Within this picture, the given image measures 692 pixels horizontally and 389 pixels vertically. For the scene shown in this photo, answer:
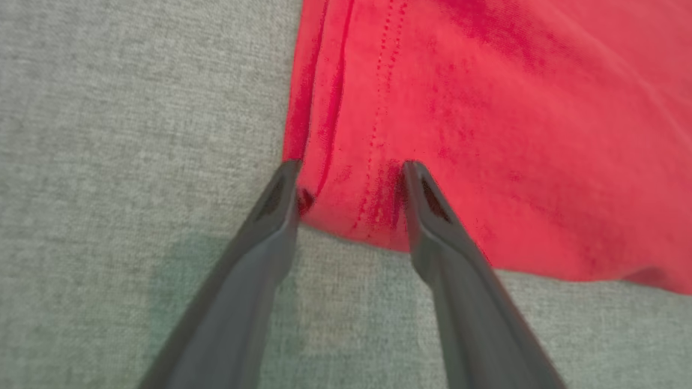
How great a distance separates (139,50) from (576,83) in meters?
0.151

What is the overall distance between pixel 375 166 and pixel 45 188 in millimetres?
85

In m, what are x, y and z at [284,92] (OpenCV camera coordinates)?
(-0.018, -0.030, 0.106)

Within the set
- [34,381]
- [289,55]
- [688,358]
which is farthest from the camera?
[688,358]

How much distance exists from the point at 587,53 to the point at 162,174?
0.153 metres

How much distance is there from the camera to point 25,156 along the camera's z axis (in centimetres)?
8.5

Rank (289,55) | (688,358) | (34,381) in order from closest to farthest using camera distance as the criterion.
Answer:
(34,381), (289,55), (688,358)

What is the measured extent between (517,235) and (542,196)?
0.052 feet

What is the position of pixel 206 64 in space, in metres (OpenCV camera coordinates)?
(-0.040, -0.037, 0.100)

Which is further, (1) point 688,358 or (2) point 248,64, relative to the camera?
(1) point 688,358

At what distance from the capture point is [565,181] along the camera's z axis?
12.2 cm

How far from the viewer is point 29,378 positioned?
0.083 metres

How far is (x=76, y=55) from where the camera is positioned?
9.0cm

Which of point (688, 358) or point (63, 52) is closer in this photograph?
point (63, 52)

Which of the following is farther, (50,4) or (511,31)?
(511,31)

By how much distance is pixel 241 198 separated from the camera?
0.100 metres

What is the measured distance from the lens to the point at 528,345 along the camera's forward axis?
6.4cm

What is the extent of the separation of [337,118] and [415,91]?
3.1 cm

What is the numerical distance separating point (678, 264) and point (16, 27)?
223 millimetres

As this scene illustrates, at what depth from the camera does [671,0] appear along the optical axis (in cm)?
18.1

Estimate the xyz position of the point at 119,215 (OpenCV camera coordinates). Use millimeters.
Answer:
(-56, 5, 91)

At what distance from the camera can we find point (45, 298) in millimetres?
85

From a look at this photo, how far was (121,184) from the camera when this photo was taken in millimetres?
91
